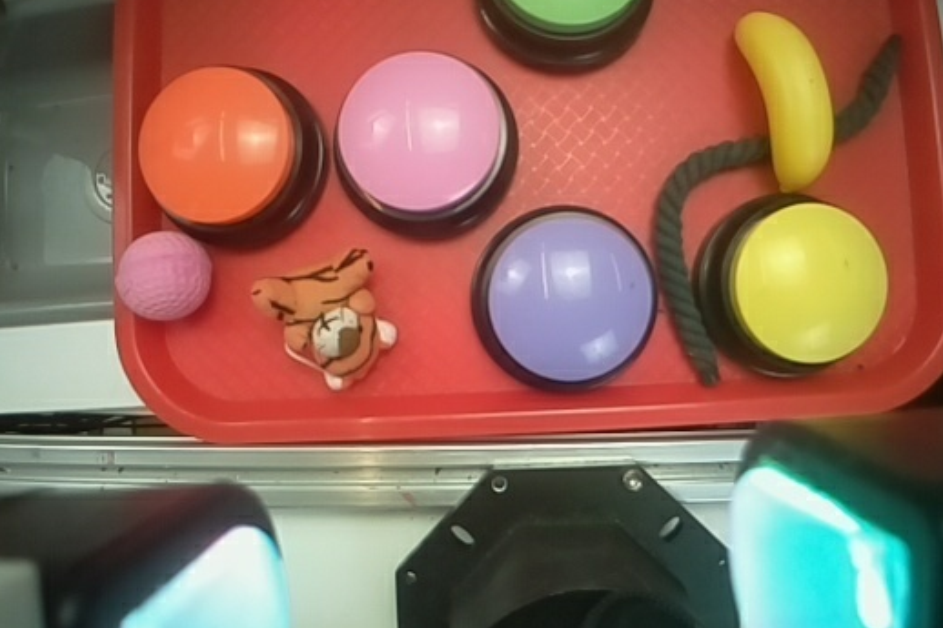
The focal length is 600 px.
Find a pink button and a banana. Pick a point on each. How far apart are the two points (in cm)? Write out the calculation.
Pink button: at (426, 133), depth ≈ 26.0 cm
Banana: at (785, 99), depth ≈ 25.8 cm
Gap across the image ≈ 15.8 cm
Depth gap = 26.0 - 25.8 = 0.2 cm
Total distance = sqrt(gap across the image^2 + depth gap^2) = sqrt(15.8^2 + 0.2^2) = 15.8 cm
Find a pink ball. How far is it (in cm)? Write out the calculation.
Pixel: (164, 275)
Edge pixels: (115, 276), (212, 276)
Span in pixels = 212 - 115 = 97 px
True span ≈ 4.1 cm
Distance = focal length * true span / span in pixels = 600 * 4.1 / 97 = 25.4 cm
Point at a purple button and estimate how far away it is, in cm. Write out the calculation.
Pixel: (567, 295)
Edge pixels: (474, 299), (656, 299)
Span in pixels = 656 - 474 = 182 px
True span ≈ 8.1 cm
Distance = focal length * true span / span in pixels = 600 * 8.1 / 182 = 26.7 cm
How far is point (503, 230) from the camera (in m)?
0.278
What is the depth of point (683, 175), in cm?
28.7
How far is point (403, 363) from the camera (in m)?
0.287
